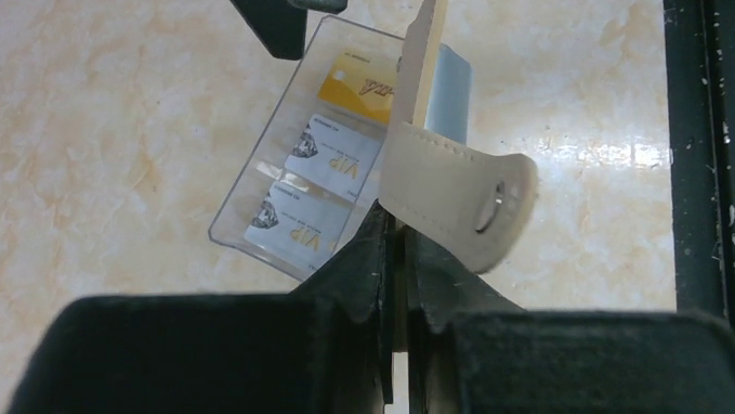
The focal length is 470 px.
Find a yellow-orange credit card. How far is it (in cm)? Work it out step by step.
Location: (358, 86)
Opposite edges: (351, 112), (370, 55)
Size in pixels = sqrt((370 - 351)^2 + (112 - 55)^2) = 60 px
Actual size ≈ 5.4 cm
Depth = focal length * actual size / size in pixels = 470 * 5.4 / 60 = 42.3 cm
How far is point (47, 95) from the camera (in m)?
0.480
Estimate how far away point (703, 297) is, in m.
0.334
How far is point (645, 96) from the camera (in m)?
0.380
